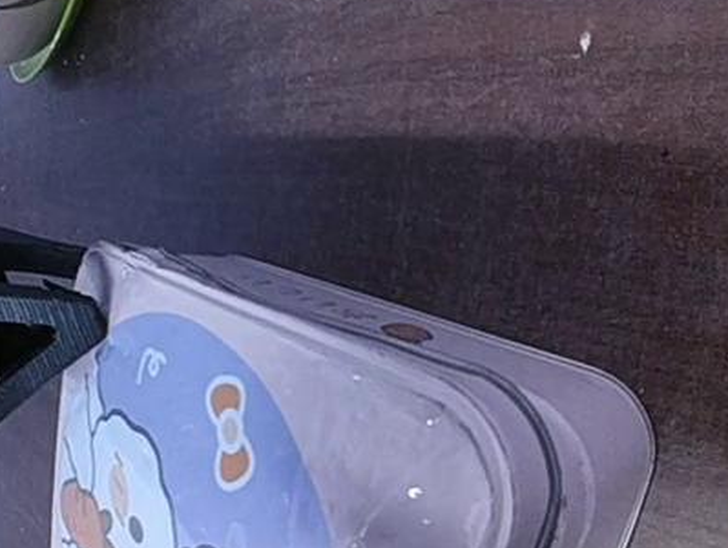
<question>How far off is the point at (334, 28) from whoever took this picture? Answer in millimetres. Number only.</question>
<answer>207</answer>
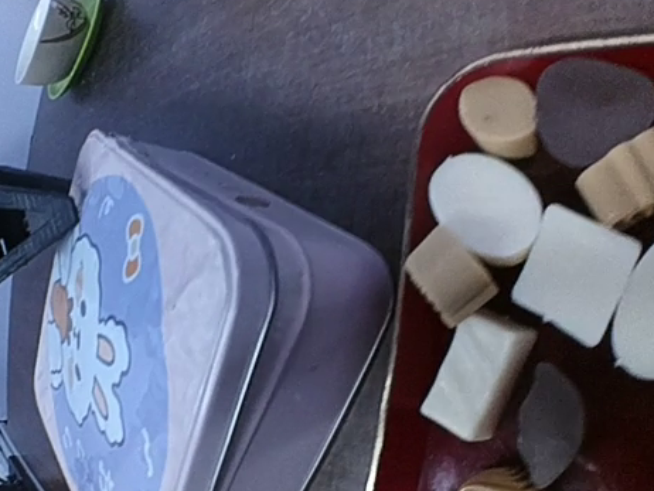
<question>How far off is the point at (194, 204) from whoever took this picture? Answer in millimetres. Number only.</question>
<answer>142</answer>
